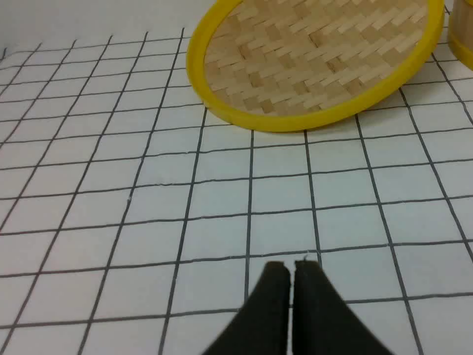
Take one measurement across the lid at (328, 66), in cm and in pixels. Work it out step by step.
Physical span: about 23.0 cm
Edges: (186, 66), (421, 66)
Span in pixels = 421 - 186 = 235 px
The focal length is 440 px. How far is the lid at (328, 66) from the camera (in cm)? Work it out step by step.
Depth = focal length * physical span / span in pixels = 440 * 23.0 / 235 = 43.1 cm
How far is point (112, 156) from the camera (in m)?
0.389
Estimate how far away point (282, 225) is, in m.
0.312
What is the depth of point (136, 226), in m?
0.325
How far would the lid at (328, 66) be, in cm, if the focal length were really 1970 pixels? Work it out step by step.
Depth = focal length * physical span / span in pixels = 1970 * 23.0 / 235 = 192.8 cm
